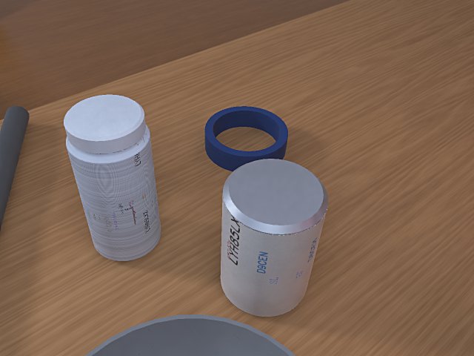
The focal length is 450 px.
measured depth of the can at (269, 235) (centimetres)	29
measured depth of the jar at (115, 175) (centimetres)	32
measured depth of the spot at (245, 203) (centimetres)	30
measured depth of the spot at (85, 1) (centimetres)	288
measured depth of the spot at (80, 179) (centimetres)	33
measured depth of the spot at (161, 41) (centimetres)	252
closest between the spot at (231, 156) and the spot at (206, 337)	spot at (206, 337)
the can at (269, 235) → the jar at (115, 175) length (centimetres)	12
